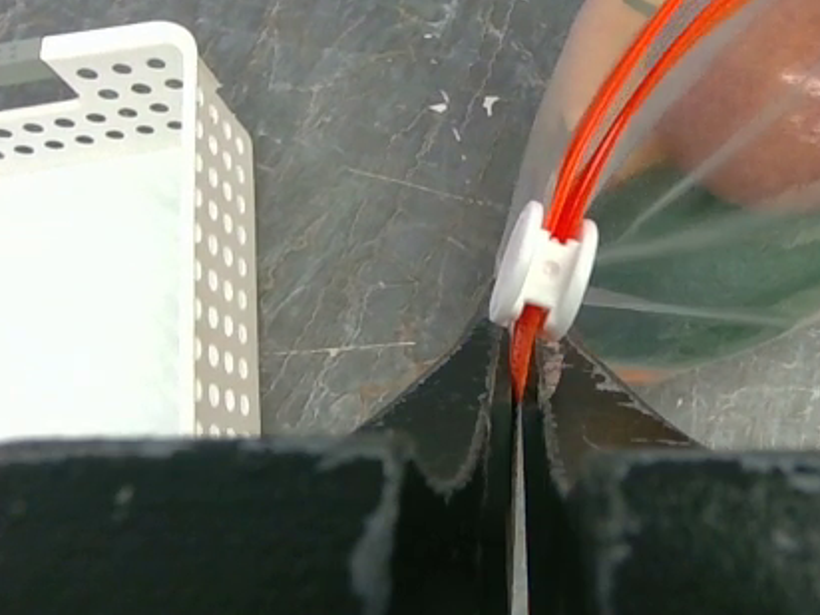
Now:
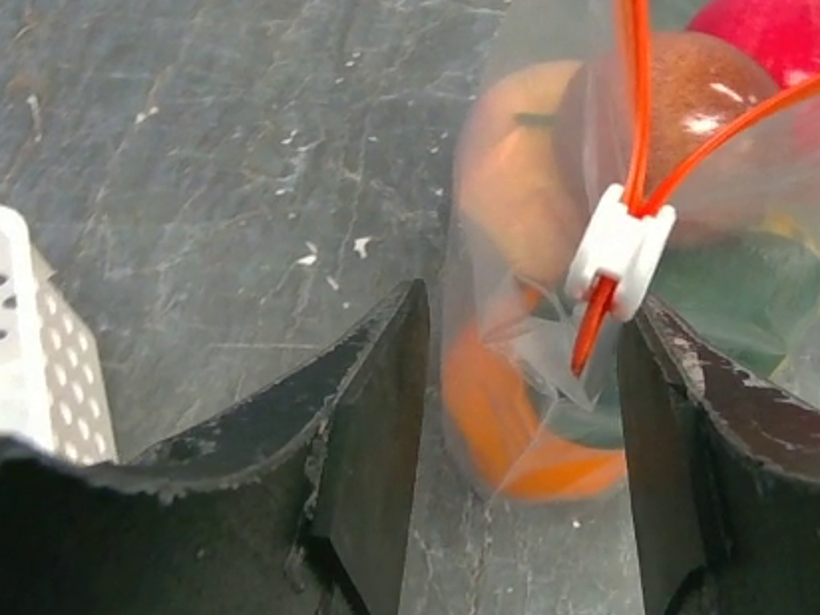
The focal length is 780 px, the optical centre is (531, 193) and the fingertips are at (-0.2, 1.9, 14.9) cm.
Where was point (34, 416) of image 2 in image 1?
[185, 215]
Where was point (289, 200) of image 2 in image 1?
[434, 45]
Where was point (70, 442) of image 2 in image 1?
[213, 236]
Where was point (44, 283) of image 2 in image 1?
[212, 94]
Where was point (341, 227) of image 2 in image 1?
[474, 82]
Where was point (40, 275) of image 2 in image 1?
[208, 87]
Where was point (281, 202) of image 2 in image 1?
[427, 46]
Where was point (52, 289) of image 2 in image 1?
[218, 99]
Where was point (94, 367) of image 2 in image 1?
[247, 168]
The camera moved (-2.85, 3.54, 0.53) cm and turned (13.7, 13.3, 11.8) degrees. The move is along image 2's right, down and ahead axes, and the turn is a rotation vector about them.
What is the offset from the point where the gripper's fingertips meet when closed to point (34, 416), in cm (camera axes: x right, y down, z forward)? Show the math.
In image 1: (185, 215)
Lens distortion: small
Without the rotation = (185, 215) rotated by (-13.7, -13.3, -11.8) degrees = (-51, 532)
Disparity in y = 532 - 416 = 116 px
Pixels from centre = 532 - 193 = 339 px
Depth = (focal length * move down - pixels from centre * move ahead) / disparity = (780 * 3.54 - 339 * 0.53) / 116 = (2761.2 - 179.67) / 116 = 2581.53 / 116 = 22.3 cm
Right of the camera ~ -14.5 cm
Down from the camera ~ 6.4 cm
From the fingertips = (right, down, depth) - fingertips = (-14.5, 6.4, 22.3) - (-0.2, 1.9, 14.9) = (-14.3, 4.5, 7.4) cm
If I closed now, would that point be between the fingertips? no
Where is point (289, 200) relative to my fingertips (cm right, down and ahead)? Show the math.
In image 1: (434, 45)
Lens distortion: small
Without the rotation = (434, 45) rotated by (-13.7, -13.3, -11.8) degrees = (234, 273)
Disparity in y = 273 - 200 = 73 px
Pixels from centre = 273 - 193 = 80 px
Depth = (focal length * move down - pixels from centre * move ahead) / disparity = (780 * 3.54 - 80 * 0.53) / 73 = (2761.2 - 42.4) / 73 = 2718.8 / 73 = 37.2 cm
Right of the camera = (x - centre x) * depth / focal length = (289 - 531) * 37.2 / 780 = -11.5 cm
Down from the camera = (y - centre y) * depth / focal length = (200 - 193) * 37.2 / 780 = 0.3 cm
From the fingertips = (right, down, depth) - fingertips = (-11.5, 0.3, 37.2) - (-0.2, 1.9, 14.9) = (-11.3, -1.6, 22.3) cm
If I closed now, would that point be between the fingertips? no
